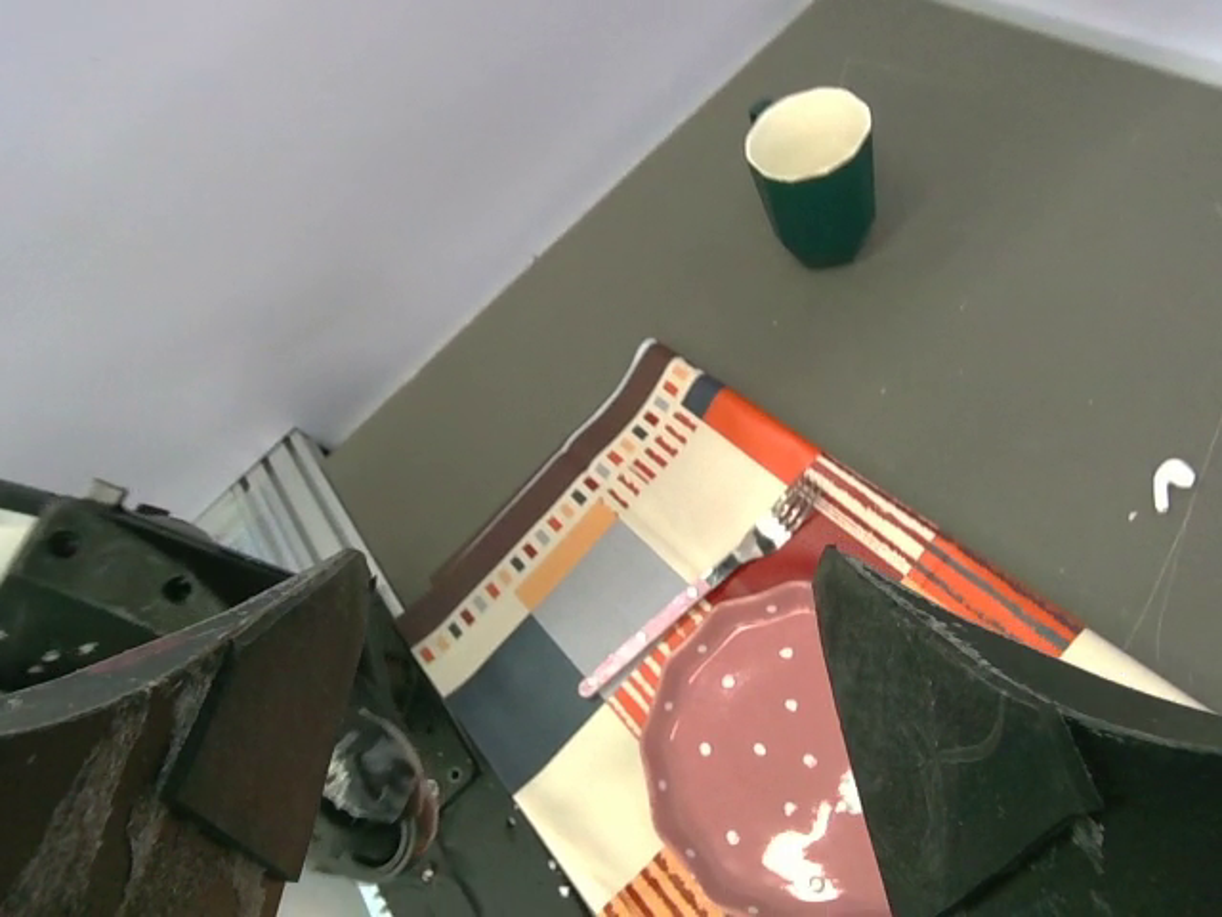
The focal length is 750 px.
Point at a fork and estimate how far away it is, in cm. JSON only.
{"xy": [791, 511], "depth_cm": 51.1}
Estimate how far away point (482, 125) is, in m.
0.668
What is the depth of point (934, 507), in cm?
48.2
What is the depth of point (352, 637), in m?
0.138
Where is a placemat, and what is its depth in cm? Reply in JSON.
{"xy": [655, 488], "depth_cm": 56.5}
